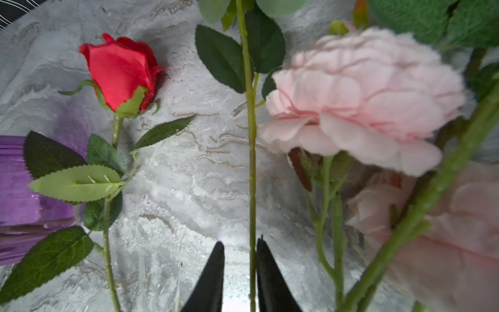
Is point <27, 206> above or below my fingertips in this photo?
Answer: In the photo, point <27, 206> is above the fingertips.
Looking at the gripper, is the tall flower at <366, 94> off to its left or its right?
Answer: Looks like right.
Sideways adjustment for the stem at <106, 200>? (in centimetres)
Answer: 11.6 cm to the left, roughly.
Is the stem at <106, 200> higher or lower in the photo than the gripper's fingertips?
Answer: The stem at <106, 200> is higher in the photo.
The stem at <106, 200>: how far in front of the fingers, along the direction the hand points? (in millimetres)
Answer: 59 mm or so.
